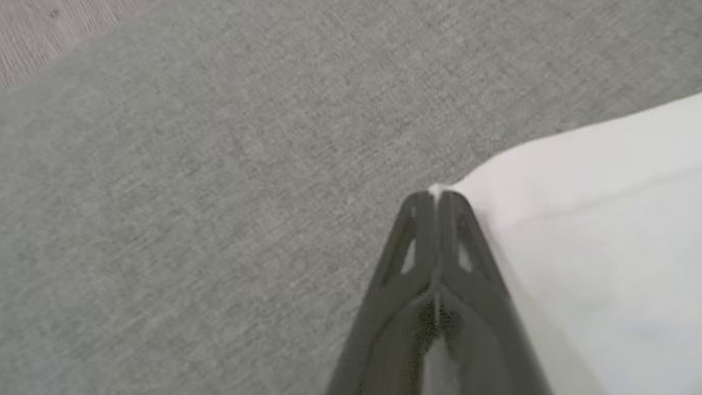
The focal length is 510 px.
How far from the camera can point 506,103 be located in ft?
0.358

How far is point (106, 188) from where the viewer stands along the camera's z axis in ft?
0.418

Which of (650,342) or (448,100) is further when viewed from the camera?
(448,100)

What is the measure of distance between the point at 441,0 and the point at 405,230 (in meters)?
0.066

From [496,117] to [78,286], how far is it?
0.323ft

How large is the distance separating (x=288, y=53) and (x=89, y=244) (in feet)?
0.207

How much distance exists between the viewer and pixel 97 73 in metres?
0.147

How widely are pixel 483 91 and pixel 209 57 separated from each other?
0.072 meters

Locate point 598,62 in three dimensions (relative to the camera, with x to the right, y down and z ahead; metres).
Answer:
(0.057, -0.031, 0.107)

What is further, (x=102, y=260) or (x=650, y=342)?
(x=102, y=260)

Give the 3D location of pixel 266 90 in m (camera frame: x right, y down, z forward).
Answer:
(-0.020, -0.026, 0.126)

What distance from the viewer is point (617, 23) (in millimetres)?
109

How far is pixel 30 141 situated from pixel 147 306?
0.062m

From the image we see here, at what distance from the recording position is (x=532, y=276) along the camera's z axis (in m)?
0.098

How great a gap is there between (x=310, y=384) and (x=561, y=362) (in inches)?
1.89

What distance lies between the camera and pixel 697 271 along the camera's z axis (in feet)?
0.297

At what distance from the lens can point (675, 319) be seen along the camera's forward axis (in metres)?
0.089

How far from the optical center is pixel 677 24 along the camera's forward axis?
0.106 metres

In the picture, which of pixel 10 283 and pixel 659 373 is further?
pixel 10 283

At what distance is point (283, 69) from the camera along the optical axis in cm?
12.7

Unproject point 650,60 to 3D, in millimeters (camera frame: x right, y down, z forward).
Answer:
(69, -32, 104)
